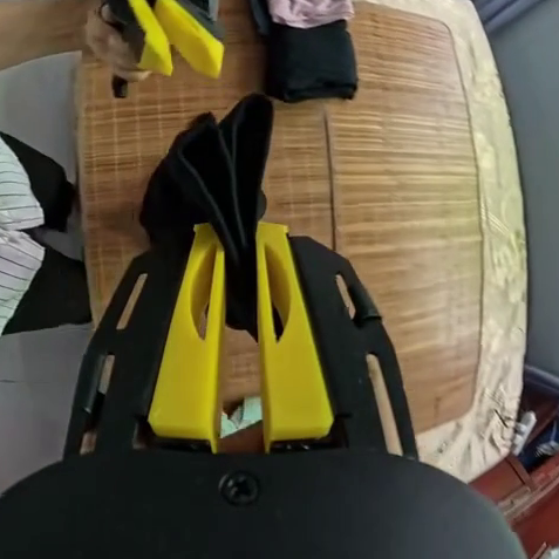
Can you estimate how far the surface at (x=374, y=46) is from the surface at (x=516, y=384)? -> 1.715m.
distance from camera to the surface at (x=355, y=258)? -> 1.083m.
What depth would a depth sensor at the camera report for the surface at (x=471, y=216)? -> 1.218m.
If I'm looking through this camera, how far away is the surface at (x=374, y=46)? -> 0.961m.
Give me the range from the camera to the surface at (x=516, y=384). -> 1.428m.
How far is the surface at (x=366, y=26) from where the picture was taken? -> 0.934m.
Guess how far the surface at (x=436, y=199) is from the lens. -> 1.150m.
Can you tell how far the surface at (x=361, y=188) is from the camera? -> 1.051m.
